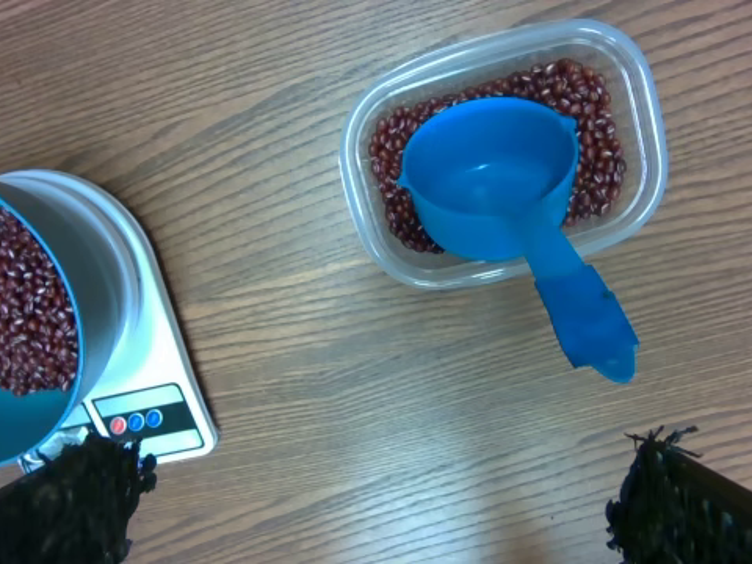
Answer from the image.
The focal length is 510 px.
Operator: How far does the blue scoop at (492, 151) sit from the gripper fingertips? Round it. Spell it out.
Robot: Twenty-four centimetres.
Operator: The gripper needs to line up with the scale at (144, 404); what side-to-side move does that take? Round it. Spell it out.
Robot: Left: seventeen centimetres.
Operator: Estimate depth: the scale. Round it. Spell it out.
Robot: Thirty-six centimetres.
